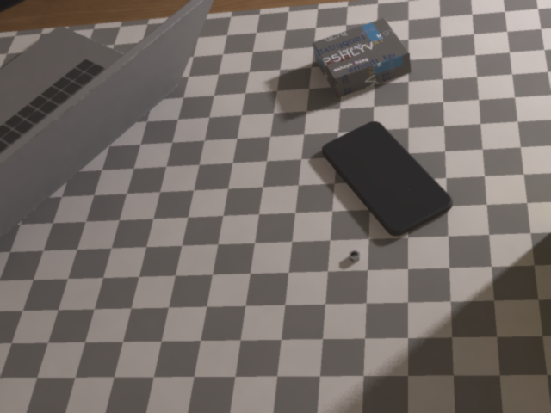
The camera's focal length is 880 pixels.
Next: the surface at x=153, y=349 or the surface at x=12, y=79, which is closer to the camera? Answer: The surface at x=153, y=349.
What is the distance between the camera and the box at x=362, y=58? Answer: 0.968 meters.
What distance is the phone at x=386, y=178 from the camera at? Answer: 0.870 meters.
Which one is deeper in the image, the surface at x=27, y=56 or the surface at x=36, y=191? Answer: The surface at x=27, y=56.
